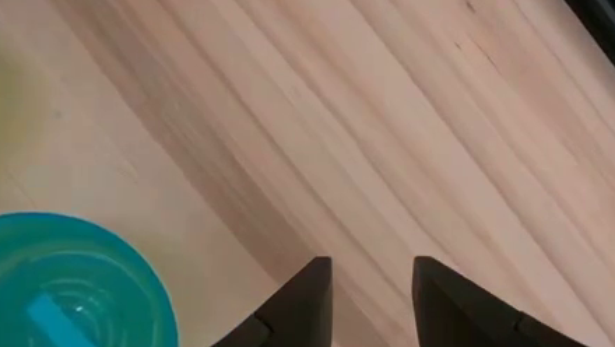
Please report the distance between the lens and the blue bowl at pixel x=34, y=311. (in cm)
23.0

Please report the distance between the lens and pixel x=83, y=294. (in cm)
23.6

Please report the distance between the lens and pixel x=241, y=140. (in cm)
27.0

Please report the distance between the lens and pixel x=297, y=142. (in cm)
27.5

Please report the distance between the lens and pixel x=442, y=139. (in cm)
28.9

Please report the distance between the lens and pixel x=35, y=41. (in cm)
26.3

